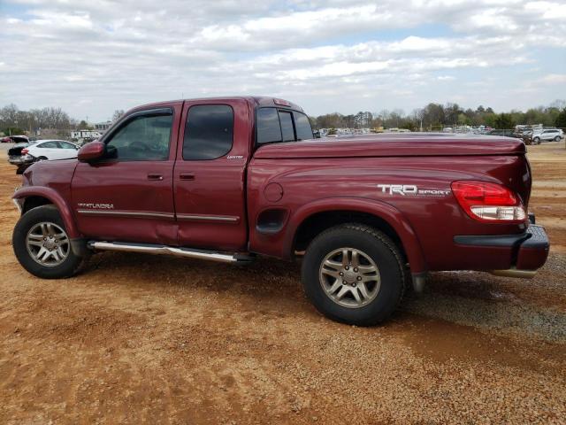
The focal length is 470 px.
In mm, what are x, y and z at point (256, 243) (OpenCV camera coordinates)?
(-231, 270, 4168)

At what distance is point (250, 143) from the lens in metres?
4.26

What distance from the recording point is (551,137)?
50.1 m

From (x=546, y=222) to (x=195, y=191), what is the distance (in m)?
6.42

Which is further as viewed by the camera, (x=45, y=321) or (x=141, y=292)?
(x=141, y=292)

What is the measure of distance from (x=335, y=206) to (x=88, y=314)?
2395 mm

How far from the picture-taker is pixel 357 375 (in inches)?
123

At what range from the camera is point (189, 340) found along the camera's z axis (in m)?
3.66

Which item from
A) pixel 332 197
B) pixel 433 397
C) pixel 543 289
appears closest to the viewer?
pixel 433 397

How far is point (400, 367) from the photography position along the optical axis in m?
3.22

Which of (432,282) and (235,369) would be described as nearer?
(235,369)

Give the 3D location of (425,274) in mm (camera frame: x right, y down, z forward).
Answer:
(1091, 476, 3602)

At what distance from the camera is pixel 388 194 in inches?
139

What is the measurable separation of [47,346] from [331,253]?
229 cm

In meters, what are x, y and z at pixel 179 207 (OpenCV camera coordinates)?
(-0.98, -0.05, 4.43)

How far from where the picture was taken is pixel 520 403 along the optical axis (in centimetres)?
276

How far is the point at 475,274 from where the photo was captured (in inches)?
206

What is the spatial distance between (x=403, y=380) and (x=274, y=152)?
2.07 meters

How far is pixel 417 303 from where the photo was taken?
4.39 metres

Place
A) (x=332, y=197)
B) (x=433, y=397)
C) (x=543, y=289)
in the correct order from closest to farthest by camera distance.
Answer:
(x=433, y=397), (x=332, y=197), (x=543, y=289)

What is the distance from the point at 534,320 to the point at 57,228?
4766 mm

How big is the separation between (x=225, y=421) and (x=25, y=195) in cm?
379

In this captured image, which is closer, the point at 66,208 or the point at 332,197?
the point at 332,197
